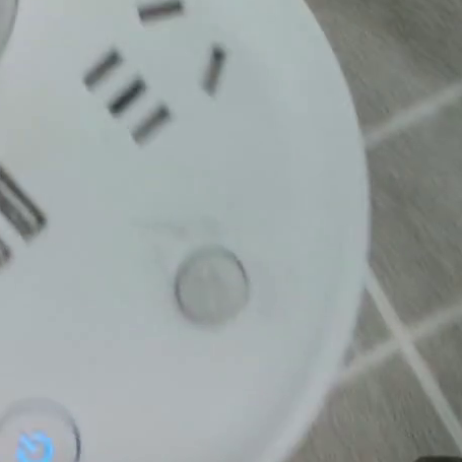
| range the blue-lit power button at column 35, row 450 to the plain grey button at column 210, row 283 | 4.3 centimetres |
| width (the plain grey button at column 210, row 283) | 1.3 centimetres |
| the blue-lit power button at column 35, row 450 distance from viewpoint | 16.2 centimetres |
